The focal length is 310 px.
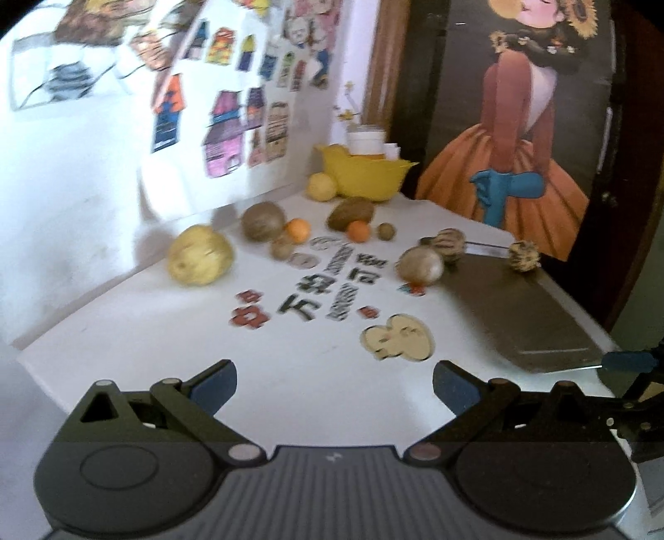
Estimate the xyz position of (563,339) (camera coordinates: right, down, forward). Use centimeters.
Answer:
(26.5, 6.0, 28.0)

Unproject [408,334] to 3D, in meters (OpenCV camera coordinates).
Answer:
(0.065, 0.041, 0.263)

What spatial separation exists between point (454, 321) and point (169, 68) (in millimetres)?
383

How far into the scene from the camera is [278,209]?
37.6 cm

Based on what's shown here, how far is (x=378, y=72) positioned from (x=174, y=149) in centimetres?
58.8

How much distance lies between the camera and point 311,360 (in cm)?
21.8

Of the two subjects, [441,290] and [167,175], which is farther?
[441,290]

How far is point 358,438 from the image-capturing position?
0.165 metres

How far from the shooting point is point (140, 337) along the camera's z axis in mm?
198

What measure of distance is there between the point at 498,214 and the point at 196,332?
38.17 inches

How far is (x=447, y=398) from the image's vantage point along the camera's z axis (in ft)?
0.391

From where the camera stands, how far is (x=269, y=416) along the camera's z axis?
17.0 centimetres

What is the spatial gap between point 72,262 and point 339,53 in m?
0.714

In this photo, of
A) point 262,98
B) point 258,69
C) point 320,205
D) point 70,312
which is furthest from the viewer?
point 320,205

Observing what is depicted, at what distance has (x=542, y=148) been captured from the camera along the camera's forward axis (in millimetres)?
741

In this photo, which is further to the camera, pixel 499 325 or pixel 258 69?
pixel 258 69

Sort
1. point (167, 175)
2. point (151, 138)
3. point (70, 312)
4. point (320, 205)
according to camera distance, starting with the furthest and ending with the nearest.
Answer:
point (320, 205), point (167, 175), point (151, 138), point (70, 312)

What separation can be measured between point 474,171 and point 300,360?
2.943ft

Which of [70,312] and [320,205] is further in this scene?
[320,205]

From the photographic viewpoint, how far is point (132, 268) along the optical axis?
0.266 m

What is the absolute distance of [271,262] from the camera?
0.339 meters

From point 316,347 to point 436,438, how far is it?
6.75 inches

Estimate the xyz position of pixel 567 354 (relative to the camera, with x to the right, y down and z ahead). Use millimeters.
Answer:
(249, 71, 253)
